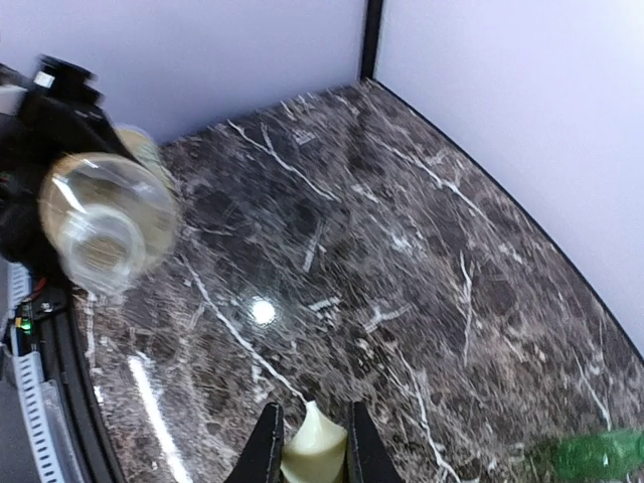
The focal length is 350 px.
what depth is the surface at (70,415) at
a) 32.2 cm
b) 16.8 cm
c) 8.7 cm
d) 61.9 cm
a)
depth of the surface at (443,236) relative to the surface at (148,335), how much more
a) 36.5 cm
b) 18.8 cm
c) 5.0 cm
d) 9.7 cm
d)
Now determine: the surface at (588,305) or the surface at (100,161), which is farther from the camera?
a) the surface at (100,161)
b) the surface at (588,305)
b)
